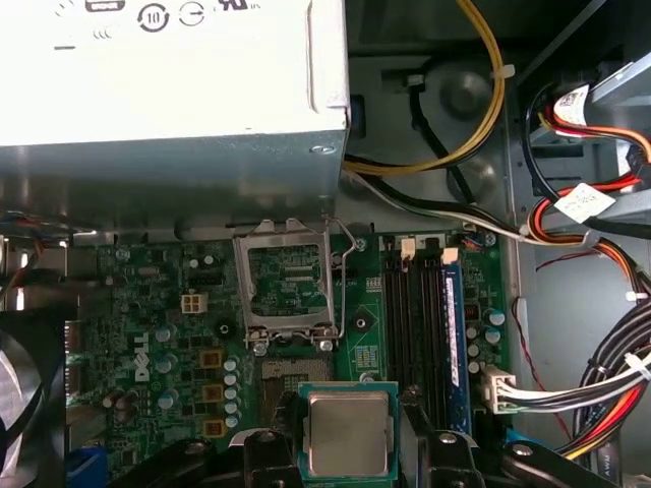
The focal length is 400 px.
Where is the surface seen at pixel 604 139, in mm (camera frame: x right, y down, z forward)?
(160, -63, 227)

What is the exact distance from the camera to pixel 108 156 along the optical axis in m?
0.095

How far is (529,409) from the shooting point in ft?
0.609

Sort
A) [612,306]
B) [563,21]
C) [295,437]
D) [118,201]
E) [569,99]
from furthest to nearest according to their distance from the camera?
[612,306] → [563,21] → [569,99] → [118,201] → [295,437]

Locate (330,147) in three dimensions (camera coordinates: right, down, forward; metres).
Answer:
(0.001, -0.024, 0.095)

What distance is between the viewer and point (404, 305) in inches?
8.54

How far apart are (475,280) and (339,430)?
0.392ft

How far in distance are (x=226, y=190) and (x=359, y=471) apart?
114mm

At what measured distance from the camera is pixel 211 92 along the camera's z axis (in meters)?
0.085

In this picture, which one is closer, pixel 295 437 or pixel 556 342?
pixel 295 437

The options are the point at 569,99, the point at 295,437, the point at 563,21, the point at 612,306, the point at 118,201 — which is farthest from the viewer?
the point at 612,306

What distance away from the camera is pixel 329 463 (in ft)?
0.489

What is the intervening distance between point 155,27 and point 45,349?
14.0cm

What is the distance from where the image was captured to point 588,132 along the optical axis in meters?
0.165

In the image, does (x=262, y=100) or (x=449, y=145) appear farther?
(x=449, y=145)

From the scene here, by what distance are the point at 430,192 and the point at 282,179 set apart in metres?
0.135

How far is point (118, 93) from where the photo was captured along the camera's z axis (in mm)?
85

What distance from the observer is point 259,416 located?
0.216 meters

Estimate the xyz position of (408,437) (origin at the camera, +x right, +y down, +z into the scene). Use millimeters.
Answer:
(27, 60, 127)

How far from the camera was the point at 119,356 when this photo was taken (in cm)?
22.0

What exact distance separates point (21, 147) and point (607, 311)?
11.06 inches

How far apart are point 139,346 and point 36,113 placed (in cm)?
16.4

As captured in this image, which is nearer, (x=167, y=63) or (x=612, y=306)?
(x=167, y=63)
